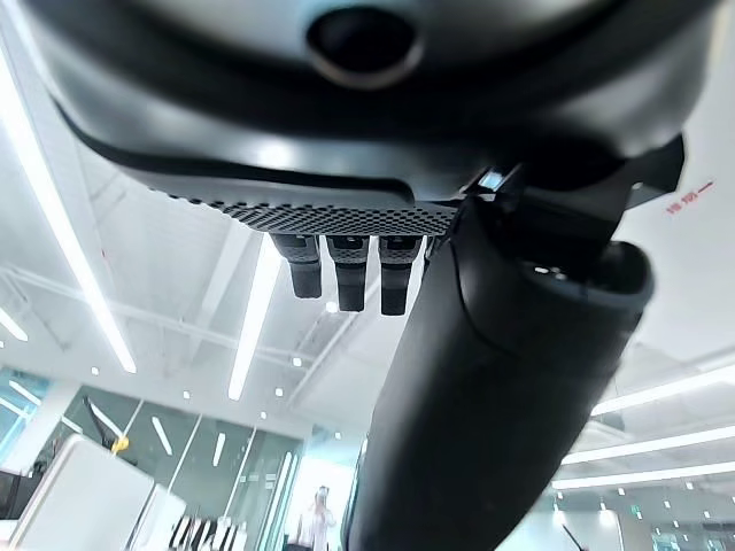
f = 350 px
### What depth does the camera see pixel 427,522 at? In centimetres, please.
7.5 cm

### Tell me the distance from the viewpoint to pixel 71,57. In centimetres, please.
4.3 cm

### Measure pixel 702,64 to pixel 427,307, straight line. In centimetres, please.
5.0 cm

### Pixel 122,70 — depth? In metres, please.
0.045 m

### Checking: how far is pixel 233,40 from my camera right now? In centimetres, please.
4.2 cm

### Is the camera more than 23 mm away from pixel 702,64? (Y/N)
Y

